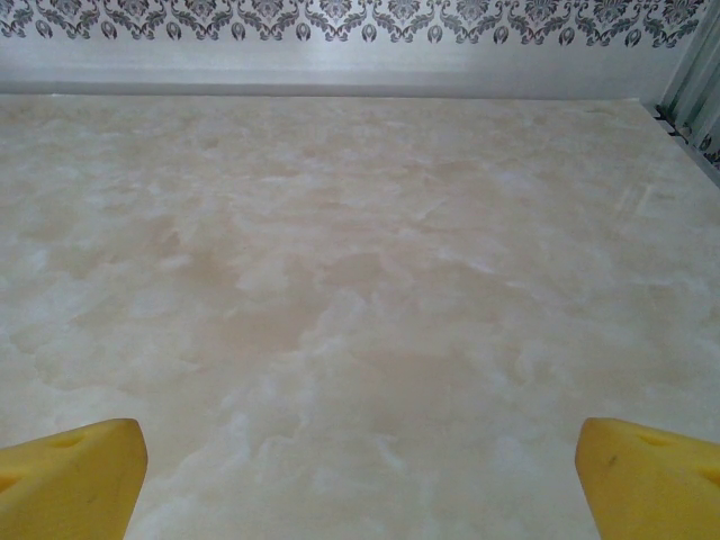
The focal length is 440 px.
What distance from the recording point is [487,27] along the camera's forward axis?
1.284 feet

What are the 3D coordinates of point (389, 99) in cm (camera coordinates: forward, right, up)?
(39.9, 2.7, 15.8)

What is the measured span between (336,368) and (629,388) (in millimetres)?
135

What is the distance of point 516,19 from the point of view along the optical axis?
0.387 meters

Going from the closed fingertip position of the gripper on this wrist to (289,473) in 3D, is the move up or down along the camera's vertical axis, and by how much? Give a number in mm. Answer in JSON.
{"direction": "down", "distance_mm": 43}

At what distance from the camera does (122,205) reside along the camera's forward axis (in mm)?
291

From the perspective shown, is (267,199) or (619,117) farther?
(619,117)

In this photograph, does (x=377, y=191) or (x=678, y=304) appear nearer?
(x=678, y=304)

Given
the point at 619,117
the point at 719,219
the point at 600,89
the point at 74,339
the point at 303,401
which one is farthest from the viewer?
the point at 600,89

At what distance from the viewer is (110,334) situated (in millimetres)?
219

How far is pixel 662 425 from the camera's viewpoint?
0.189 metres

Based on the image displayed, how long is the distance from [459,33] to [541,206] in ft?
0.663

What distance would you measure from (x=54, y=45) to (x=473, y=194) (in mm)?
408

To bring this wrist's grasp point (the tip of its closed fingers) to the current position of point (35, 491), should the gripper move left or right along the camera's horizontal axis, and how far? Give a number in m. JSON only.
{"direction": "left", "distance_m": 0.048}

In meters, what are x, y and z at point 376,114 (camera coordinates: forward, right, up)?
(0.379, 0.014, 0.138)

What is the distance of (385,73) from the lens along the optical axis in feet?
1.378

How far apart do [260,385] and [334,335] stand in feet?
0.141

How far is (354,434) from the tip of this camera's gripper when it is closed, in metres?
0.098

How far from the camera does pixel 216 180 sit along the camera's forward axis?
31.1 centimetres

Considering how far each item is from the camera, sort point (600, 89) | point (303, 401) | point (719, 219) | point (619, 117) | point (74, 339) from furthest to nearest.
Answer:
point (600, 89)
point (619, 117)
point (719, 219)
point (74, 339)
point (303, 401)

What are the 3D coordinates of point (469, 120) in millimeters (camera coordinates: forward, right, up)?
(373, 92, 130)

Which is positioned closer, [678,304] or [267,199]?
[678,304]

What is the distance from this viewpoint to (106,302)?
0.767ft

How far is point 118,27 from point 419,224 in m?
0.340

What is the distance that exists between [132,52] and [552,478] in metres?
0.473

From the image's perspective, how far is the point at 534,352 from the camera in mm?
214

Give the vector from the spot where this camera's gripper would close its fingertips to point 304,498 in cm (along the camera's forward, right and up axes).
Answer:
(7.4, -2.2, -5.0)
